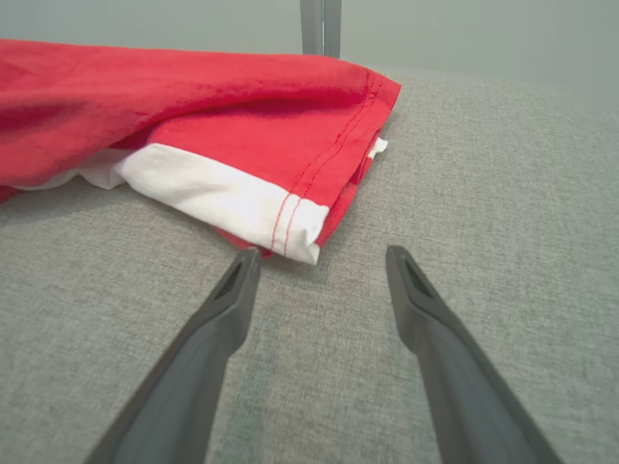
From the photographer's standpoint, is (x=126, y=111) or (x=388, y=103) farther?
(x=388, y=103)

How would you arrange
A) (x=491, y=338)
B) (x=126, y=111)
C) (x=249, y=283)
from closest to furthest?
(x=249, y=283)
(x=491, y=338)
(x=126, y=111)

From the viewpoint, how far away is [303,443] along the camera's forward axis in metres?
0.097

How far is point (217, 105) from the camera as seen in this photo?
5.98 inches

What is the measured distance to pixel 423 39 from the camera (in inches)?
21.36

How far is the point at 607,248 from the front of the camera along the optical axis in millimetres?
139

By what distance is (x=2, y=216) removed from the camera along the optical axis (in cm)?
15.9

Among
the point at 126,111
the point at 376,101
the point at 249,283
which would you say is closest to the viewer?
the point at 249,283

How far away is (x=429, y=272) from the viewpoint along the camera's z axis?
13.2 cm

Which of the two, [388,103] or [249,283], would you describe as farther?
[388,103]

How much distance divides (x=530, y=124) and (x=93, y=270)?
267mm

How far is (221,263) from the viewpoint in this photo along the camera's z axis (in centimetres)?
13.7

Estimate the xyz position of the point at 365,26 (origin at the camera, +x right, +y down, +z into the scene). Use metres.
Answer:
(0.098, -0.362, 0.553)

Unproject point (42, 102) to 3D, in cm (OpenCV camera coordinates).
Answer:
(-11.1, -5.4, 12.9)

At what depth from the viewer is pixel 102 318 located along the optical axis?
0.403ft

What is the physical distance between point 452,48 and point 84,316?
639mm

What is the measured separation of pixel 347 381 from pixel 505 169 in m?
0.145

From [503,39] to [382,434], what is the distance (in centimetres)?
63.2

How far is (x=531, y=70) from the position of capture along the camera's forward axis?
528mm

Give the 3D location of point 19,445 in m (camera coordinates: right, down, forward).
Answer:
(-0.094, 0.070, 0.098)

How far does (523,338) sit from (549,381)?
1.5 centimetres

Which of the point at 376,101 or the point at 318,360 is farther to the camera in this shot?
the point at 376,101

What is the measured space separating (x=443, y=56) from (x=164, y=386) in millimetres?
651
